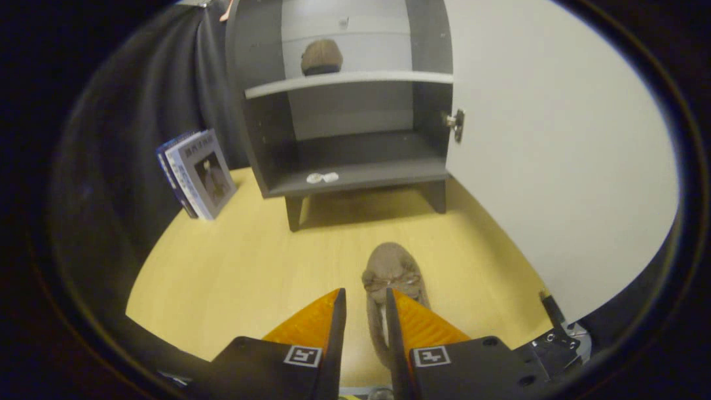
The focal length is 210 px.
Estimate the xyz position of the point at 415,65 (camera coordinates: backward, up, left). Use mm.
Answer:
(-438, 407, -146)

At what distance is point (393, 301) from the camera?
0.121m

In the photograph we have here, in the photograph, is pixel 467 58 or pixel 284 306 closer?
pixel 467 58

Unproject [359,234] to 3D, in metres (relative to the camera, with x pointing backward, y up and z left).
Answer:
(-0.417, -0.078, -0.007)

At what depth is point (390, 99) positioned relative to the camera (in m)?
0.572

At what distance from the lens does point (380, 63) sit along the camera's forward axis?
0.456 metres

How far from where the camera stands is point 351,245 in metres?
0.395

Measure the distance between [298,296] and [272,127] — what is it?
356 millimetres

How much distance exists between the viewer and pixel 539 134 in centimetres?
14.3

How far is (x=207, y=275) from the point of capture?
1.148 feet

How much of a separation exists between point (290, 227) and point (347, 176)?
0.581ft

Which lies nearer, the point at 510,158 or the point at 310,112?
the point at 510,158

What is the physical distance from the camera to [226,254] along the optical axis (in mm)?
396

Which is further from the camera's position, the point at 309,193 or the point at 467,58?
the point at 309,193

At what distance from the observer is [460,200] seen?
0.474 meters

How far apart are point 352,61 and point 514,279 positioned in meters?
0.668

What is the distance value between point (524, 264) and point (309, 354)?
0.412 meters

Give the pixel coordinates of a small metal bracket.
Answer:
[559, 338]
